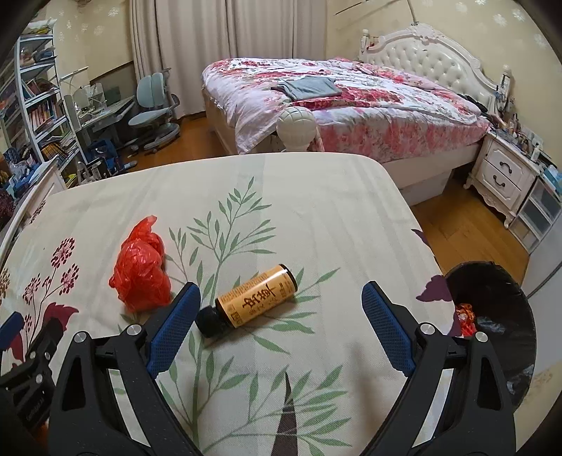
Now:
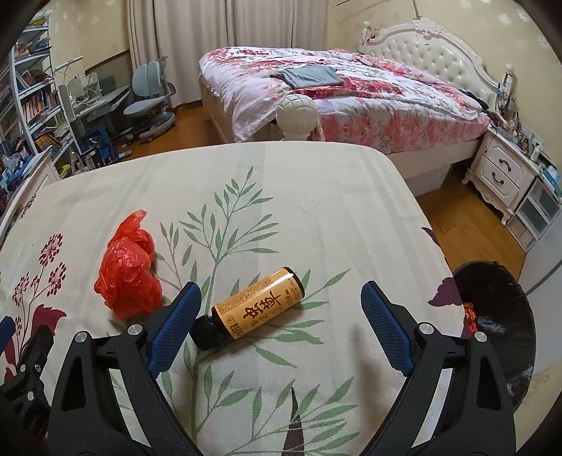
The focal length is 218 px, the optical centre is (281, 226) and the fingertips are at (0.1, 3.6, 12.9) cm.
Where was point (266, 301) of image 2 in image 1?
[262, 292]
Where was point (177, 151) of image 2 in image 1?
[181, 163]
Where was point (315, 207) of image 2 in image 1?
[310, 212]
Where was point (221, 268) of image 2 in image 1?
[224, 267]
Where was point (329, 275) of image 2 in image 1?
[321, 272]
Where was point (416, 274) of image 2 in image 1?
[405, 273]
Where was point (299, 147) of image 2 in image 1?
[295, 158]
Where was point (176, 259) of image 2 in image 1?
[184, 259]
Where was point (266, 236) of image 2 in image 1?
[264, 238]
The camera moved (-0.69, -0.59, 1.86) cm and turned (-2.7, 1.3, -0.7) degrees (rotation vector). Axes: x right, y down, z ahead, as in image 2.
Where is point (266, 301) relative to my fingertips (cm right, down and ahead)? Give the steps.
In image 1: (262, 292)
Lens distortion: small
With the camera's turn undone = (262, 292) rotated by (2.7, -1.3, 0.7) degrees = (257, 281)
Shift in y = 281 - 301 = -20 px
Pixels from centre = 281 - 226 = 55 px
Depth = (focal length * move down - pixels from centre * move ahead) / shift = (218 * (-0.59) - 55 * 1.86) / (-20) = (-128.62 - 102.3) / (-20) = -230.92 / (-20) = 11.5 cm
Right of the camera ≈ -0.9 cm
Down from the camera ≈ 4.2 cm
From the fingertips = (right, down, depth) - fingertips = (-0.9, 4.2, 11.5) - (0.1, 3.6, 12.9) = (-1.0, 0.6, -1.4) cm
Is that point where the fingertips would close? yes
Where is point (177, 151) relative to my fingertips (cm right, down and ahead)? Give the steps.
In image 1: (181, 163)
Lens distortion: too large to triangulate
Depth by eye ≈ 26.6 cm
Right of the camera ≈ -14.7 cm
Down from the camera ≈ -10.5 cm
From the fingertips = (right, down, depth) - fingertips = (-14.7, -10.5, 26.6) - (0.1, 3.6, 12.9) = (-14.8, -14.1, 13.7) cm
Is that point where the fingertips would close? no
